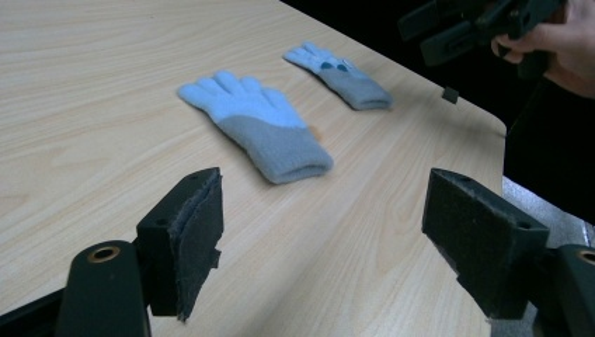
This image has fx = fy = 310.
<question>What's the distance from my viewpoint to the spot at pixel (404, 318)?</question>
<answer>0.164 m.</answer>
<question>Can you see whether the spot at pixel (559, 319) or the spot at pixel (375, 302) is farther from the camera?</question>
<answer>The spot at pixel (375, 302).</answer>
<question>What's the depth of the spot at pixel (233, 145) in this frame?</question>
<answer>0.222 m.</answer>
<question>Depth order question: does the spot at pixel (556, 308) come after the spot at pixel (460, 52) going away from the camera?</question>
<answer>No.</answer>
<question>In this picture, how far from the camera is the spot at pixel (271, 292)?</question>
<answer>0.153 m.</answer>
